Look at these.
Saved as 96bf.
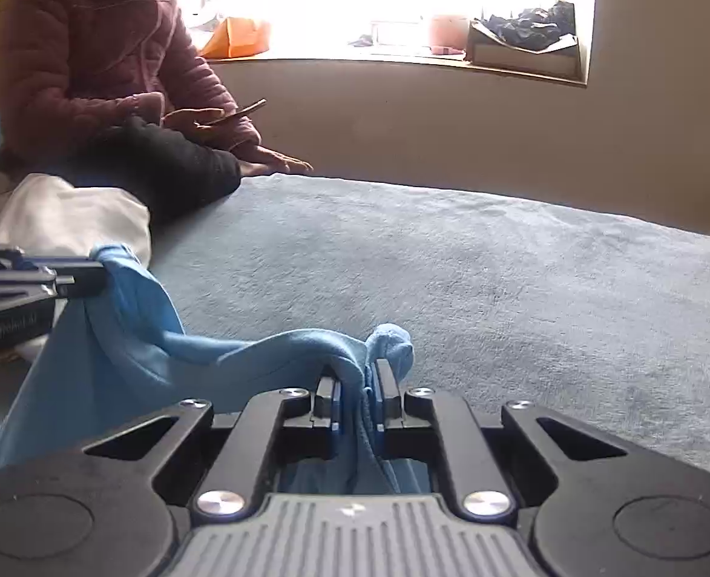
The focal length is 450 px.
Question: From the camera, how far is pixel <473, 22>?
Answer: 130.4 cm

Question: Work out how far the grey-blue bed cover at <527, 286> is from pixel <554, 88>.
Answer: 96.2 cm

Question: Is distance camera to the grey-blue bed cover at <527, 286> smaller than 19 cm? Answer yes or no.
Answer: no

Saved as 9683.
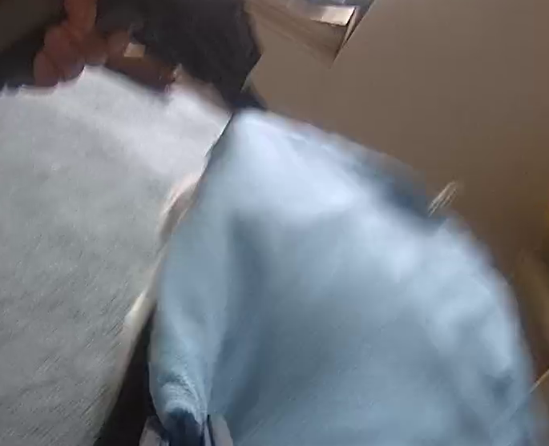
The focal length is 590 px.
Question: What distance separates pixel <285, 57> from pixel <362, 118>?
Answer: 28.3 cm

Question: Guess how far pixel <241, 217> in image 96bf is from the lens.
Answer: 63.9 cm

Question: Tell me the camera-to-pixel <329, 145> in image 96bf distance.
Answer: 144.7 cm

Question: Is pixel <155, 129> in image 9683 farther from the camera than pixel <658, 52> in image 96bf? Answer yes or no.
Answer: no

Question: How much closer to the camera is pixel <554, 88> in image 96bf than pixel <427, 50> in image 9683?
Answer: 46.5 cm

